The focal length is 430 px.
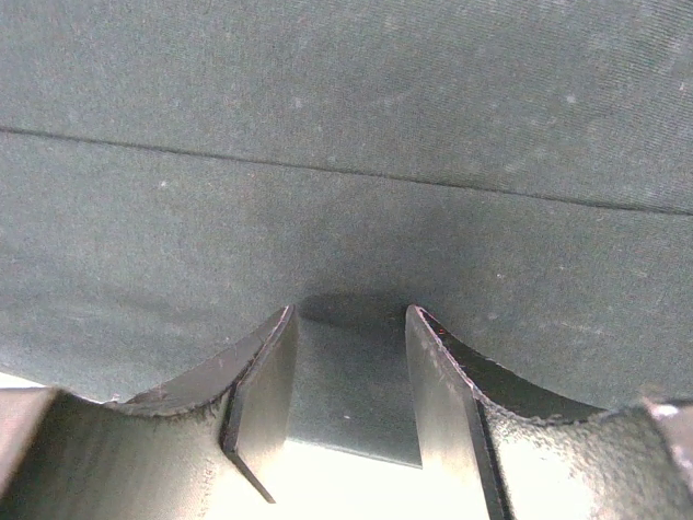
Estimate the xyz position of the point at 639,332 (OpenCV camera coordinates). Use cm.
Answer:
(9.4, 2.3, 13.5)

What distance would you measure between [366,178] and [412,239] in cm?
2.4

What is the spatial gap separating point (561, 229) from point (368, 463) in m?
0.125

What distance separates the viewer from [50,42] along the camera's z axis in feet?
0.465

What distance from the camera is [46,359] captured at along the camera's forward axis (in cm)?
19.4

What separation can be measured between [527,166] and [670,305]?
6.3cm

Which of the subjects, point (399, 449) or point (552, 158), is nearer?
point (552, 158)

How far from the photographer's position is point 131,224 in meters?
0.162

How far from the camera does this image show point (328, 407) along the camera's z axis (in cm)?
17.6

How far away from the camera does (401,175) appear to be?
13.3cm

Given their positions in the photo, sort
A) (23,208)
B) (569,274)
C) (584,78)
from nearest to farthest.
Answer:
(584,78), (569,274), (23,208)

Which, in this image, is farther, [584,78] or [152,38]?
[152,38]

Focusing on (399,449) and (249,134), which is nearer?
(249,134)

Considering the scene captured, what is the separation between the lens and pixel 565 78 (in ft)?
0.368

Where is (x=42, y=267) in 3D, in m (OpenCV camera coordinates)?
(-0.126, 0.003, 0.179)

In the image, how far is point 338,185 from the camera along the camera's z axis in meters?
0.138

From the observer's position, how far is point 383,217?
139 millimetres

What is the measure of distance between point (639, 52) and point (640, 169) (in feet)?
0.098

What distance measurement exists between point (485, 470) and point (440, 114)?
9.5cm

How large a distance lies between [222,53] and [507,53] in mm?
82

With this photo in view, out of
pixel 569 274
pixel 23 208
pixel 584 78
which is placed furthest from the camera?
pixel 23 208

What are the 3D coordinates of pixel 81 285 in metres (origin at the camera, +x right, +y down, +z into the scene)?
(-0.109, 0.010, 0.177)

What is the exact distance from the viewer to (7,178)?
0.549 ft
